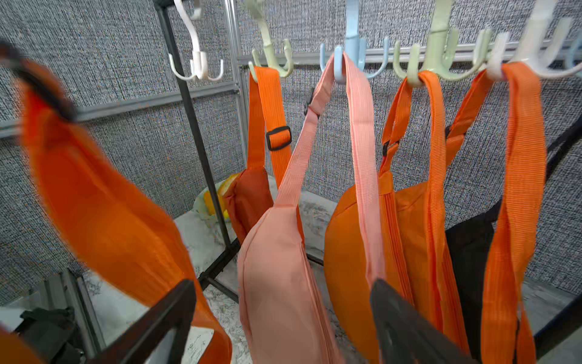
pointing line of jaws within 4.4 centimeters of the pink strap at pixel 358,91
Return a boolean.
false

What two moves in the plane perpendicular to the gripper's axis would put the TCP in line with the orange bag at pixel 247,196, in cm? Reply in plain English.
Aligning the claw with the orange bag at pixel 247,196 in the gripper frame takes 7.3 centimeters to the left and 11.4 centimeters down.

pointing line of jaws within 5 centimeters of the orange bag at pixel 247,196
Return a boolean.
false

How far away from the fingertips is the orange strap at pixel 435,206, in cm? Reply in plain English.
The straight-line distance between the gripper tips and the orange strap at pixel 435,206 is 17.7 centimeters.

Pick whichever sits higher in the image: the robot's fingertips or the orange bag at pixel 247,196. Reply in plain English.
In the image, the orange bag at pixel 247,196 appears higher than the robot's fingertips.

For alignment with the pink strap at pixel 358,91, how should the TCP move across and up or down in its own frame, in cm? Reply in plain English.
The alignment correction needed for the pink strap at pixel 358,91 in the gripper frame is 6.7 centimeters to the right and 7.0 centimeters up.

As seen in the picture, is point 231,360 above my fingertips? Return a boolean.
False.

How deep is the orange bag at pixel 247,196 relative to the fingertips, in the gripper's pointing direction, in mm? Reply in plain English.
The gripper's remaining advance to be level with the orange bag at pixel 247,196 is 267 millimeters.

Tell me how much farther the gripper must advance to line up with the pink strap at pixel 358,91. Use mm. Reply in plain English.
The remaining forward travel before the fingers are even with the pink strap at pixel 358,91 is 139 millimeters.

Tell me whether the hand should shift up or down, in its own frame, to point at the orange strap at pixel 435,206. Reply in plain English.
In the gripper frame, the vertical direction toward the orange strap at pixel 435,206 is down.

